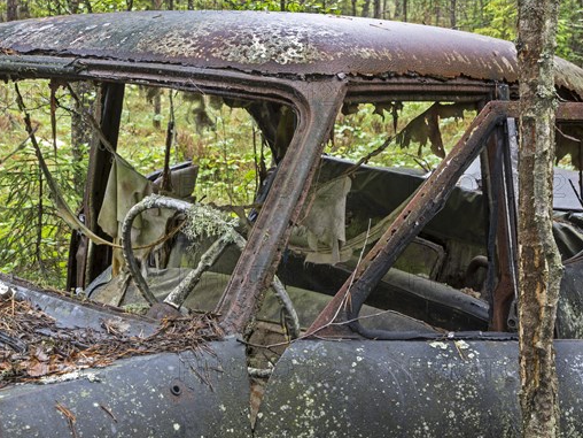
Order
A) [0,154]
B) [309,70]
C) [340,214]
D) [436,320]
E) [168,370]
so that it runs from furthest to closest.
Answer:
[0,154] > [436,320] > [340,214] > [309,70] > [168,370]

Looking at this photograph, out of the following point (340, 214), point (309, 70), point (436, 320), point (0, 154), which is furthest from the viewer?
point (0, 154)

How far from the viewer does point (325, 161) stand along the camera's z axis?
4999 millimetres

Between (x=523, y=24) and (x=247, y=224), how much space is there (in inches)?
58.3

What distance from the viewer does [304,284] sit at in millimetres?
4372

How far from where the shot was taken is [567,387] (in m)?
2.46

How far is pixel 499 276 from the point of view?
2778mm

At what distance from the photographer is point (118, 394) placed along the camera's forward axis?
1970 mm

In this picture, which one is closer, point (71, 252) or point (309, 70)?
point (309, 70)

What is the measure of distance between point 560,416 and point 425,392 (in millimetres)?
415

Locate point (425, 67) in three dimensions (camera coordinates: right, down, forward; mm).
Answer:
(456, -516, 2960)

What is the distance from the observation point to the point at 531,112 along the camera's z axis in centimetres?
240

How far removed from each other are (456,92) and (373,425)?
1390 mm

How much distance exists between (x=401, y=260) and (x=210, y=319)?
2.67 m

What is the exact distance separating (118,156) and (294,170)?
1809 millimetres

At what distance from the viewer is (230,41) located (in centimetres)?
278

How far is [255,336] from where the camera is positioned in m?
3.27

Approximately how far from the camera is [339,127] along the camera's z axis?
13279mm

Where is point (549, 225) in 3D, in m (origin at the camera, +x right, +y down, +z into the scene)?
(0.70, 0.02, 2.37)

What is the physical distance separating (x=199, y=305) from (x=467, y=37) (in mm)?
1512

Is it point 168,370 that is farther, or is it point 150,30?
point 150,30

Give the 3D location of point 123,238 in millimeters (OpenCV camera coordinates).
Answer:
(-570, 66, 2945)

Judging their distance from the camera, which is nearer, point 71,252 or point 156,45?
point 156,45
